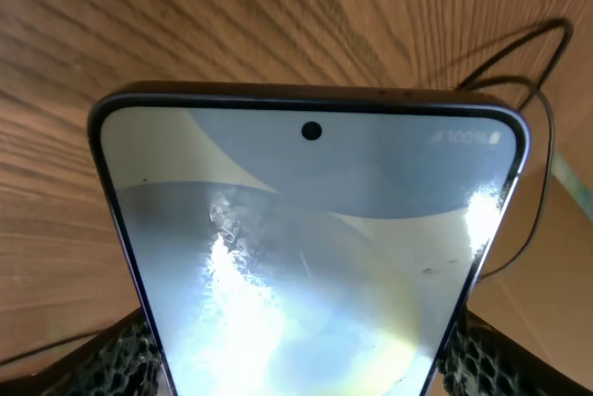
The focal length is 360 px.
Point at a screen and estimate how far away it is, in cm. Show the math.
Position in the image: (308, 220)
Edge pixels: (119, 237), (490, 247)
Apparent size = √((490 − 119)² + (247 − 237)²) = 371 px
Real size ≈ 7.7 cm
Depth = focal length × real size / apparent size = 360 × 7.7 / 371 = 7.5 cm
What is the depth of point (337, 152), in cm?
6.5
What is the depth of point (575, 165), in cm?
66.1
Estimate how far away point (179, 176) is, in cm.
6.7
